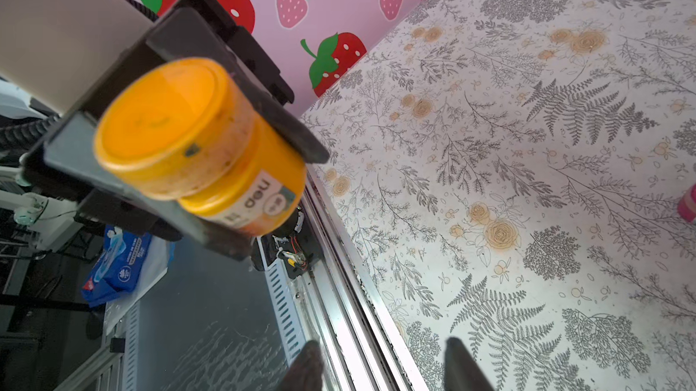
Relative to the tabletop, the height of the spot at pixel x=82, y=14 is 38 cm.
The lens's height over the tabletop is 39 cm.
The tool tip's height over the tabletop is 29 cm.
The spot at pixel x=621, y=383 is 0 cm above the tabletop.
